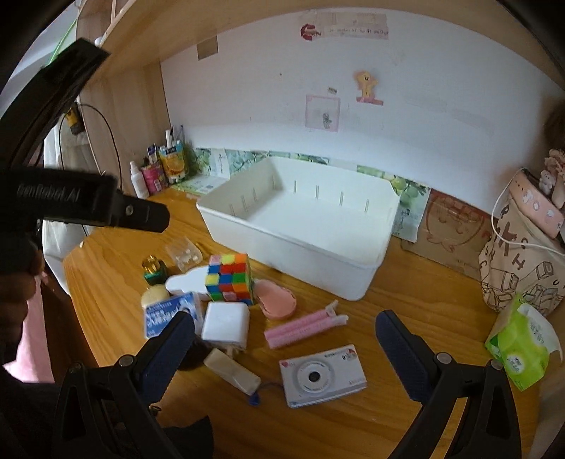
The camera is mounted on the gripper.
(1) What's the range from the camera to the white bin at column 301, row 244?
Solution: 26.0 centimeters
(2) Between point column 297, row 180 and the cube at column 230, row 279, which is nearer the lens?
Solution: the cube at column 230, row 279
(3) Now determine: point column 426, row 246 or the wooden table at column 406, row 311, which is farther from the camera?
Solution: point column 426, row 246
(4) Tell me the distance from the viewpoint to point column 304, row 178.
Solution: 47.7 centimeters
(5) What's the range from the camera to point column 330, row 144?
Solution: 39.8 centimeters
